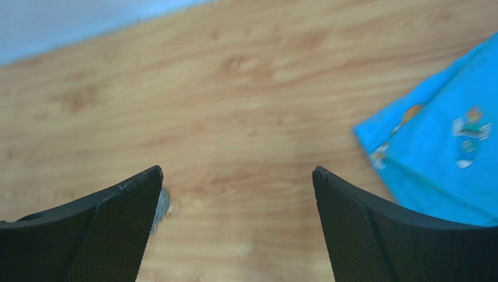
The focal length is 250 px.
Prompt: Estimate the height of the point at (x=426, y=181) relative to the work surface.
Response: about 0.6 inches

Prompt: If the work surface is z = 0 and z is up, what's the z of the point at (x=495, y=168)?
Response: about 0.6 inches

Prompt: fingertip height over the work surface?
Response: about 6.2 inches

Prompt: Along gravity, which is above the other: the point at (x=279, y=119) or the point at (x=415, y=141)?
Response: the point at (x=415, y=141)

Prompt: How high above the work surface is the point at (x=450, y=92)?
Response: about 1.1 inches

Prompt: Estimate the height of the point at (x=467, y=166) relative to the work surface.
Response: about 0.7 inches

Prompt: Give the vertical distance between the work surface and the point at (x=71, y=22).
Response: about 1.5 inches

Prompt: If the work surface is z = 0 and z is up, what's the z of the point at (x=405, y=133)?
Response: about 1.0 inches

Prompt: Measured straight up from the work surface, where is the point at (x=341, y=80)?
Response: about 0.0 inches

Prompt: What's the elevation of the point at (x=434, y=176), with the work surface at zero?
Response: about 0.8 inches

